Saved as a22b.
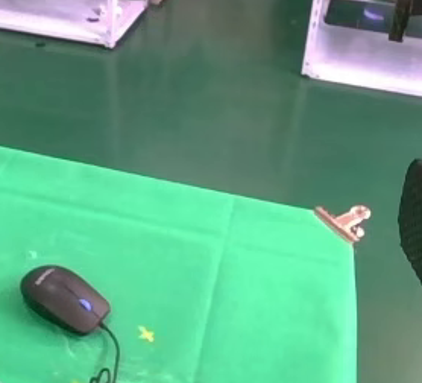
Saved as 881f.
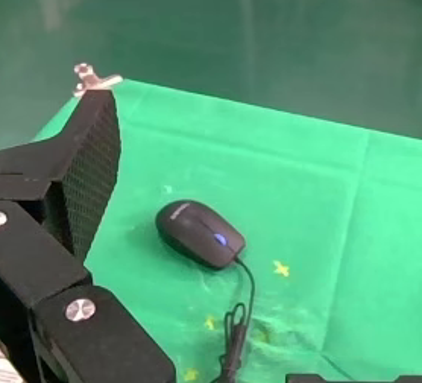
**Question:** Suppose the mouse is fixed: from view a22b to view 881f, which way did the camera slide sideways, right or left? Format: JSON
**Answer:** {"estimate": "left"}

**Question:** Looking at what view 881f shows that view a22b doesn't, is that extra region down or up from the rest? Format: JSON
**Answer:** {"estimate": "down"}

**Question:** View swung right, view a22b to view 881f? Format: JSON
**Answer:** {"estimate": "no"}

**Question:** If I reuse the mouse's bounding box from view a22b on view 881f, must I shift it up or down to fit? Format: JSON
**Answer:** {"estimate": "up"}

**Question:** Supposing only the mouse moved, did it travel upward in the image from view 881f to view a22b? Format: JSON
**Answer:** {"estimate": "no"}

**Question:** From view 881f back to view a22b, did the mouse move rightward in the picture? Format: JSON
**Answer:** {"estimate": "no"}

